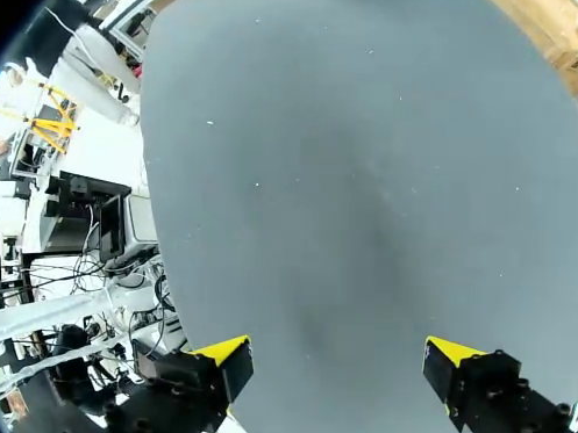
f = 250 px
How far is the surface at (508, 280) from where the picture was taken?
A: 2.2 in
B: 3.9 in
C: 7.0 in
C: 7.0 in
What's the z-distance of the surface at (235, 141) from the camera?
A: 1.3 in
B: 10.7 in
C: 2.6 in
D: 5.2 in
B: 10.7 in
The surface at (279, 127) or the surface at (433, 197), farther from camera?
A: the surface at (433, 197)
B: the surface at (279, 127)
B: the surface at (279, 127)
